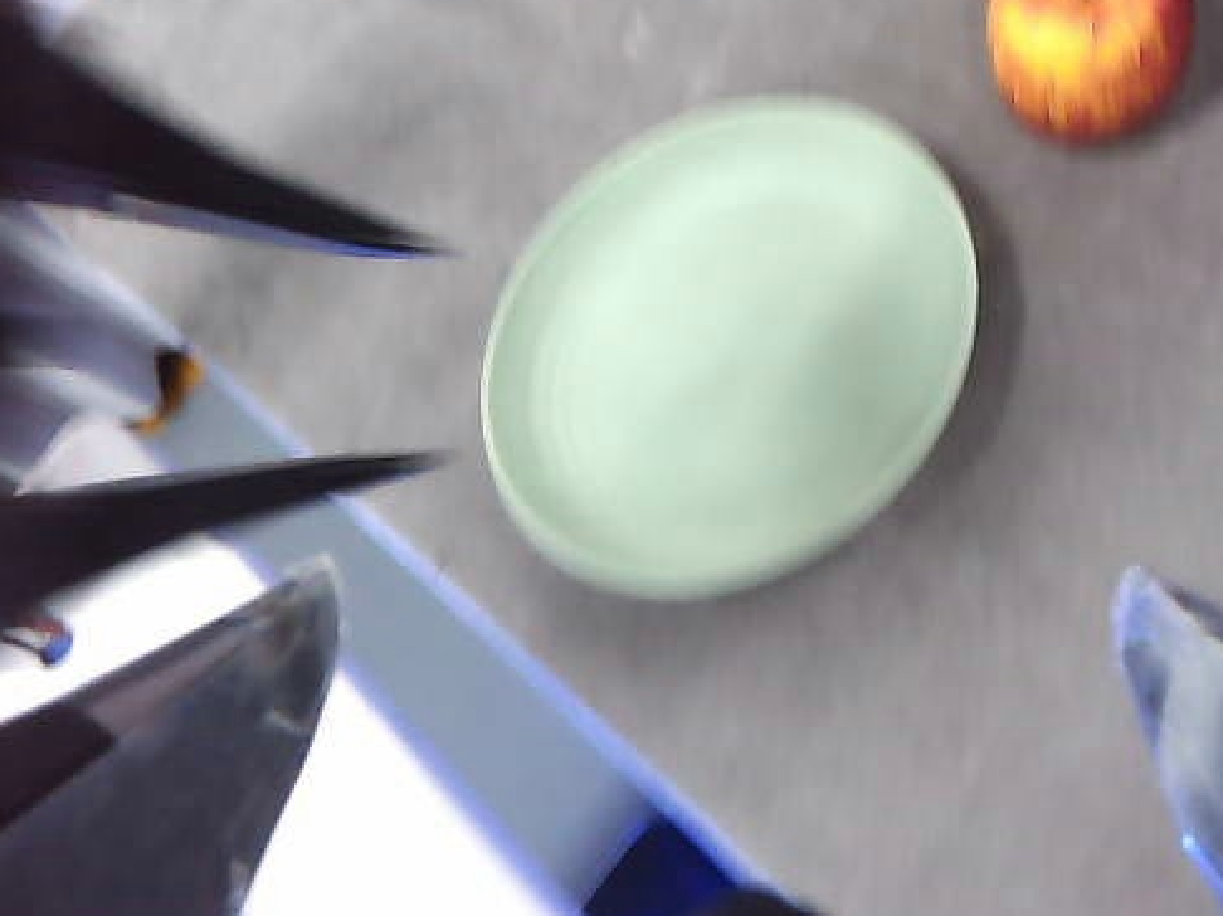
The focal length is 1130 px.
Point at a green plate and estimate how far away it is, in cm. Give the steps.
Pixel: (731, 340)
Endpoints: (535, 541), (924, 152)
Span in pixels = √((924 - 535)² + (541 - 152)²) = 550 px
Physical span ≈ 20.6 cm
Depth = focal length × physical span / span in pixels = 1130 × 20.6 / 550 = 42.3 cm
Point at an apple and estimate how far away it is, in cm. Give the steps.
Pixel: (1088, 18)
Endpoints: (987, 18), (1194, 18)
Span in pixels = 1194 - 987 = 207 px
Physical span ≈ 6.7 cm
Depth = focal length × physical span / span in pixels = 1130 × 6.7 / 207 = 36.6 cm
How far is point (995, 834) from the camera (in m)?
0.334
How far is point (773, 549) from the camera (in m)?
0.398
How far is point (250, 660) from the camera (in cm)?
10.7
